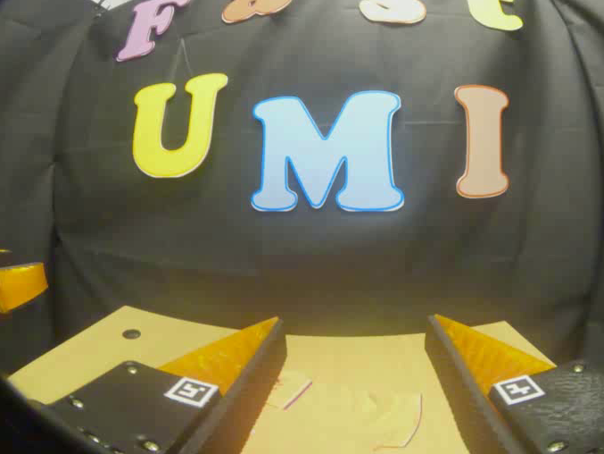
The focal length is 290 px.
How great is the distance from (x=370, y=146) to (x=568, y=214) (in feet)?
2.005

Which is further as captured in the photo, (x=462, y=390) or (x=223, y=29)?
(x=223, y=29)

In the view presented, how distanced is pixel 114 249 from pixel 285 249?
52.2 centimetres

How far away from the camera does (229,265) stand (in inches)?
27.05

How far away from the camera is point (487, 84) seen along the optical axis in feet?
1.913

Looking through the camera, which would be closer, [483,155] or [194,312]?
[483,155]

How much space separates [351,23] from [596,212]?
3.293 feet

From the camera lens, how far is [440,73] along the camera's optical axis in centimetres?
60.1

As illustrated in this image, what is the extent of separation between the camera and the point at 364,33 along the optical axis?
0.629 metres

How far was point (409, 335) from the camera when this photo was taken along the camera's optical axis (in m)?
0.637

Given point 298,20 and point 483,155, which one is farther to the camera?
point 298,20

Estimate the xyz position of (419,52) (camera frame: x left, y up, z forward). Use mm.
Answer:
(-309, 552, 609)

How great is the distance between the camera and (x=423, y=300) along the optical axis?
637mm

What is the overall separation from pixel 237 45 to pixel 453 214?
808 mm

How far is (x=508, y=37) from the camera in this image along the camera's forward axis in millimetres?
559

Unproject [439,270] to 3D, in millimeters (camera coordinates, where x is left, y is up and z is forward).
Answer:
(-323, -126, 624)

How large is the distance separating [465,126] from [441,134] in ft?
0.259

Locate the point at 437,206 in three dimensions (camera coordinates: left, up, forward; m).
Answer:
(-0.314, 0.049, 0.611)

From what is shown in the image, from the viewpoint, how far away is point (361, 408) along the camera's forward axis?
40.3 cm

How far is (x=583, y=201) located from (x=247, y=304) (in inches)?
39.29

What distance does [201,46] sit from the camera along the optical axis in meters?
0.679
